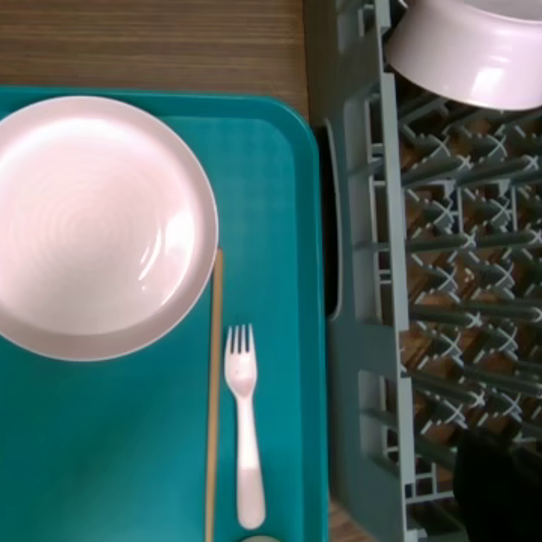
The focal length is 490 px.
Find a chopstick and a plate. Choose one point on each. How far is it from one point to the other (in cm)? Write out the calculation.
Chopstick: pixel (217, 265), depth ~ 37.6 cm
Plate: pixel (83, 226), depth ~ 36.0 cm
Difference in the image plane ~ 10.2 cm
Depth difference = 37.6 - 36.0 = 1.6 cm
Straight-line distance = sqrt(difference in the image plane**2 + depth difference**2) = sqrt(10.2**2 + 1.6**2) = 10.3 cm
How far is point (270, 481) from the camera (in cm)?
38.6
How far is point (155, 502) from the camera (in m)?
0.369
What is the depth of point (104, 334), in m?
0.358
